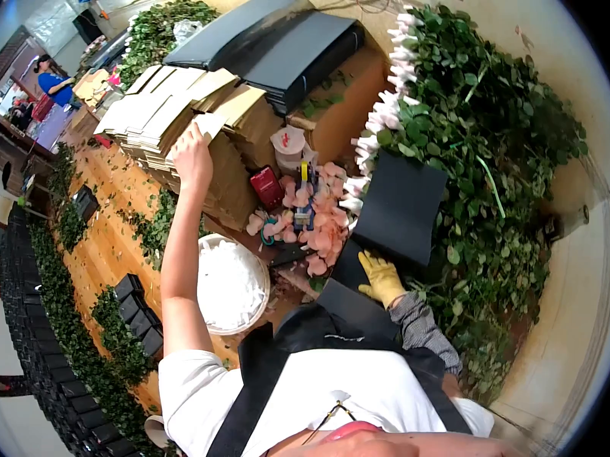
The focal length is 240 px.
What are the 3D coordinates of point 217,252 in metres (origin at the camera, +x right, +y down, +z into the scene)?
(-0.500, 0.142, 1.278)

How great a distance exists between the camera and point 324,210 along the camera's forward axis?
2.450 feet

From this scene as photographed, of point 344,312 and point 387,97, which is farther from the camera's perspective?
point 387,97

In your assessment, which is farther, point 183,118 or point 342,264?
point 342,264

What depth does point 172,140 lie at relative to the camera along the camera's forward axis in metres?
0.469

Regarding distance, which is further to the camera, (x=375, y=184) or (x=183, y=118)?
(x=375, y=184)

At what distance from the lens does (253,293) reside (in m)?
1.188

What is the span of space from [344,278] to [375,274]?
0.127 metres

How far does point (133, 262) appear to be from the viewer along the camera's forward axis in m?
1.713

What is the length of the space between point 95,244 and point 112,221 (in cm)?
35.2

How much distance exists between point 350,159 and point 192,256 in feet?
2.117

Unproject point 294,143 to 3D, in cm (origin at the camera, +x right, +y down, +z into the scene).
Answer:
(-2.7, -23.9, 63.2)

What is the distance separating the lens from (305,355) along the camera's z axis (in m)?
0.268

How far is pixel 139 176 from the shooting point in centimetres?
194.8

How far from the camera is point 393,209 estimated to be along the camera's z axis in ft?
1.934

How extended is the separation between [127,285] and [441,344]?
6.682 ft

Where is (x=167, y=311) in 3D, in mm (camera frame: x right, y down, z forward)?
(-232, 145, 333)

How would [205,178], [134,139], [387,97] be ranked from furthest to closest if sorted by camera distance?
[387,97] → [134,139] → [205,178]

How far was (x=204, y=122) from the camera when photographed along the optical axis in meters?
0.476

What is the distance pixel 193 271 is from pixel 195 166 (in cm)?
20.3

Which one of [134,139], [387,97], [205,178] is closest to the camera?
[205,178]

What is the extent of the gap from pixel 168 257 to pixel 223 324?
920mm

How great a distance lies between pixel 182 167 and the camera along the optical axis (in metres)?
0.396
